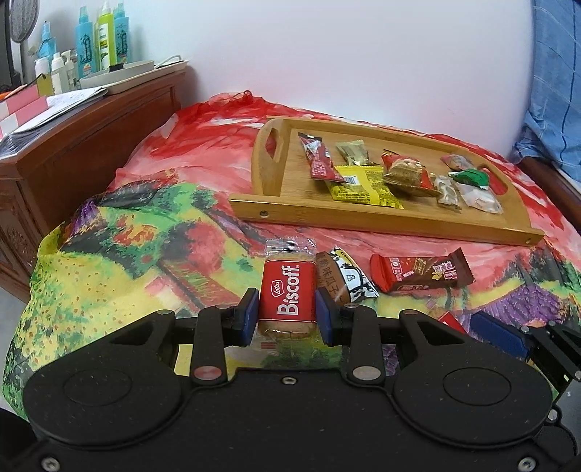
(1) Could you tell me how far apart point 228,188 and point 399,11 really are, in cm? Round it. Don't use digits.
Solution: sixty centimetres
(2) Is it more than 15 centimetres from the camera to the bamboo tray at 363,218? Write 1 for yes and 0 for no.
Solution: 1
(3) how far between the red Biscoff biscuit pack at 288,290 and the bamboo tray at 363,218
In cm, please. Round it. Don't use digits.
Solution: thirteen centimetres
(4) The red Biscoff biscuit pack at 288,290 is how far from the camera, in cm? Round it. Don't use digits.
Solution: fourteen centimetres
